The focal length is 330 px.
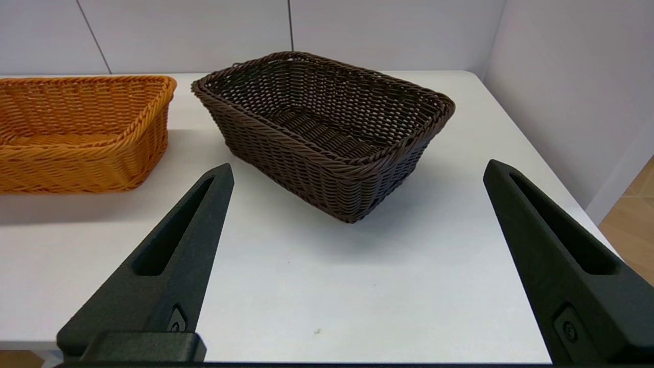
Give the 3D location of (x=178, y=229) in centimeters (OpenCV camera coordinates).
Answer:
(-3.5, 1.0, 9.5)

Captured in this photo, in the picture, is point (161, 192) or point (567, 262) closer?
point (567, 262)

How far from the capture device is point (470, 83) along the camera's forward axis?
0.688m

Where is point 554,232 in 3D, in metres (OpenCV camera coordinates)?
(0.076, 0.011, 0.093)

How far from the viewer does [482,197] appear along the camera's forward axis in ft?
1.349

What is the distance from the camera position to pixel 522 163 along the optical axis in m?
0.465

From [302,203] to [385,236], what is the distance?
4.24 inches

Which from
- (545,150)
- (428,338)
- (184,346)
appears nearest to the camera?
(184,346)

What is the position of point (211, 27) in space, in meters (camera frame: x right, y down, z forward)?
(-0.182, -0.355, 0.679)

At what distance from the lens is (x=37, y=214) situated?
411 millimetres

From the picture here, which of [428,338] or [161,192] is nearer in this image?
[428,338]

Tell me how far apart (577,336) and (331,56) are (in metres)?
0.717

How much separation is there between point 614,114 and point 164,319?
0.542 m

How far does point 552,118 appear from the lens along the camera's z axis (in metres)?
0.489

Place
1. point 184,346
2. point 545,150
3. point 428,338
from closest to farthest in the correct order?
point 184,346
point 428,338
point 545,150

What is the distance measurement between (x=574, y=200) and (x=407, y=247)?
24.6 cm

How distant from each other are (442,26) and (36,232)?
77.8cm

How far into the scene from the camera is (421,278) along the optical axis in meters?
0.327

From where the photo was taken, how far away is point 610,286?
7.1cm

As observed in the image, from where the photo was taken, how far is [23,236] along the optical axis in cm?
38.2

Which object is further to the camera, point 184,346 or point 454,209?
point 454,209

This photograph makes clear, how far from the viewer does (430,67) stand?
0.708 metres

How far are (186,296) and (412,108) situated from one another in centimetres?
40.2
